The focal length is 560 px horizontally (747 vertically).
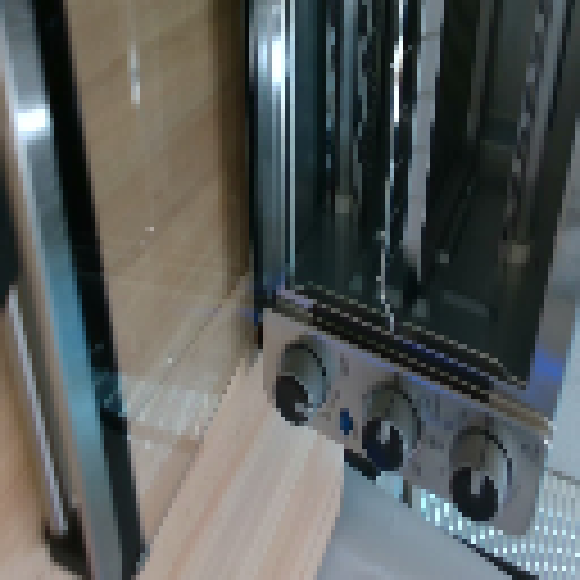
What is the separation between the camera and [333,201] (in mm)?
461

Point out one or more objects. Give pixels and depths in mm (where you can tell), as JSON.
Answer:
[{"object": "oven", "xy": [410, 296], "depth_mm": 387}, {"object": "ribbed dark tray", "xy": [401, 160]}]

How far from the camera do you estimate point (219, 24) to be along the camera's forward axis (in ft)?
1.061

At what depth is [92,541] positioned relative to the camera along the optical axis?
236mm

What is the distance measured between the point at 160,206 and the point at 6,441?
0.377 feet

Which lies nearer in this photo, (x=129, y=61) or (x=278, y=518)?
(x=129, y=61)

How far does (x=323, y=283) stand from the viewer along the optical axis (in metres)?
0.399

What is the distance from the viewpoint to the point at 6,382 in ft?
0.763

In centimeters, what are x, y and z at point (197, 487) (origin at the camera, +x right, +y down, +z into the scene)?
(-6.7, 10.6, 40.0)

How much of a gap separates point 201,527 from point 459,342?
0.213 meters

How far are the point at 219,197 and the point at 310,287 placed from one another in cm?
8.4

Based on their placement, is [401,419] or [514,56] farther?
[514,56]

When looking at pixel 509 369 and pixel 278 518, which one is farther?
pixel 278 518

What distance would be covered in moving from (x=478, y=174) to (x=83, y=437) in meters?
0.404

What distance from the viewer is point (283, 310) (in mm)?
398

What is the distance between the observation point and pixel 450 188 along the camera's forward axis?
478 mm

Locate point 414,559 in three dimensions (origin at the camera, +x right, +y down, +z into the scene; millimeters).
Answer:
(185, 303, 841)

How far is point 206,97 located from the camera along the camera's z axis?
32.4 centimetres
